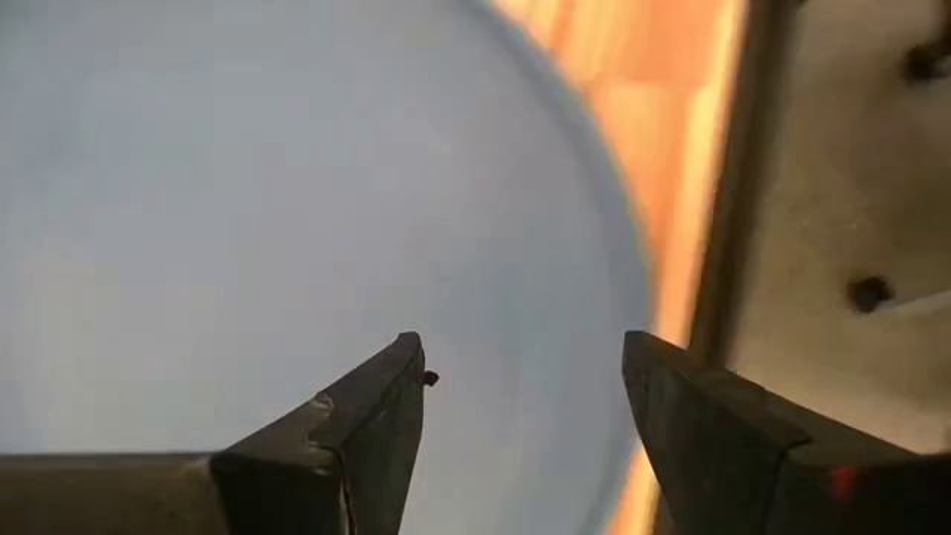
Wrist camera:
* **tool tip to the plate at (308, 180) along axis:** 112 mm
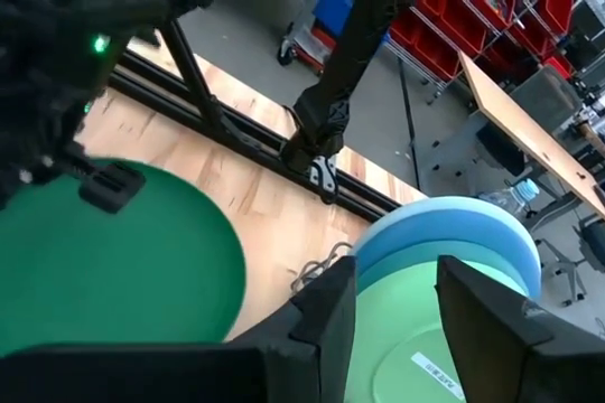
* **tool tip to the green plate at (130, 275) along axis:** 240 mm
